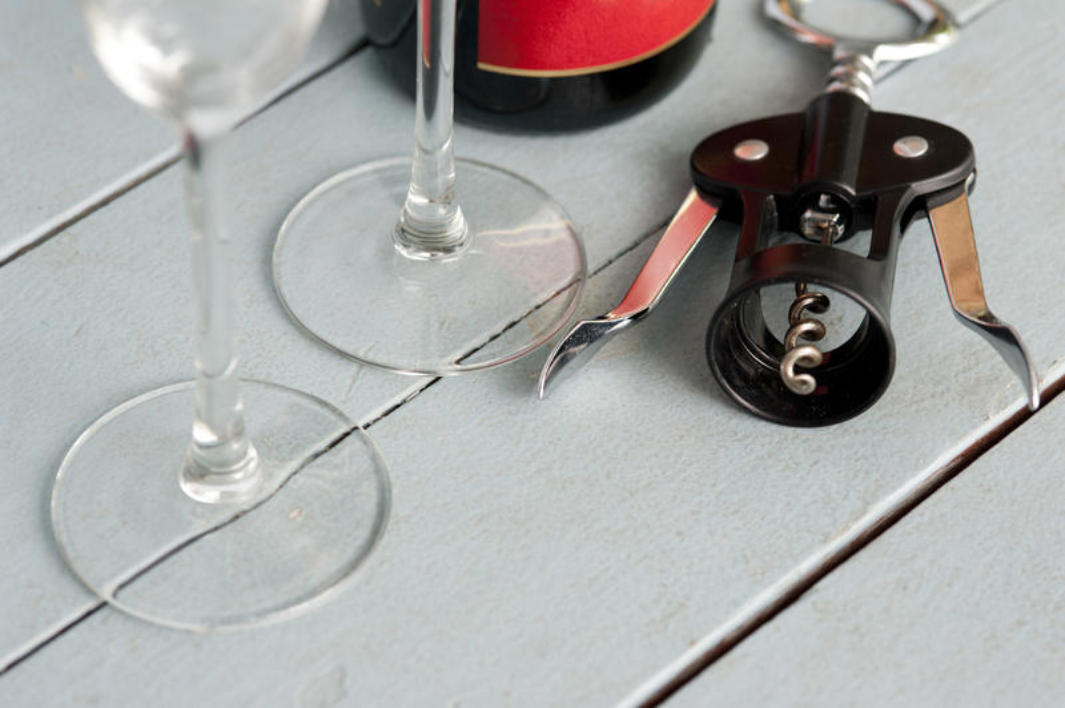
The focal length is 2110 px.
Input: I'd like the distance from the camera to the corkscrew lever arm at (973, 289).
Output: Approximately 45.2 centimeters.
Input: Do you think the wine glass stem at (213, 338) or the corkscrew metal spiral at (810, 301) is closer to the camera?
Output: The wine glass stem.
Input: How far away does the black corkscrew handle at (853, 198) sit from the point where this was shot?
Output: Approximately 46.9 centimeters.
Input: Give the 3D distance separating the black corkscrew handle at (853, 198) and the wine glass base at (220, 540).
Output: Approximately 15.8 centimeters.
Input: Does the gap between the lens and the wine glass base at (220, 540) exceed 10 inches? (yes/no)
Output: Yes.
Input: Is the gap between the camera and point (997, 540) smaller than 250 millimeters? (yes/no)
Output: No.
